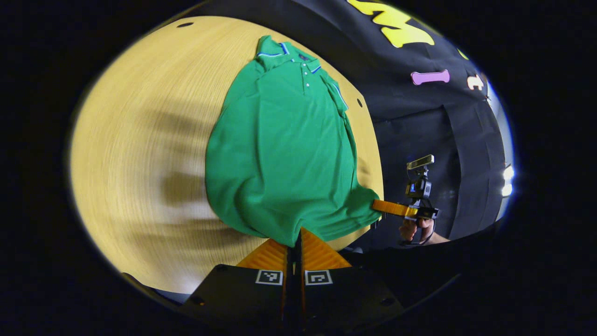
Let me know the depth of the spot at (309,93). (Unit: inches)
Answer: 11.6 inches
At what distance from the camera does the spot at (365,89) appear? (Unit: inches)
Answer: 25.3 inches
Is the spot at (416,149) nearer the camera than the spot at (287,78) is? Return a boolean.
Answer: False
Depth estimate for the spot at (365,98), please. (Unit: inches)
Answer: 28.8 inches
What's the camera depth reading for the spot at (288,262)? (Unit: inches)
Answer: 3.3 inches
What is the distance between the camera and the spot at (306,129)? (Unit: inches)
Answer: 10.4 inches
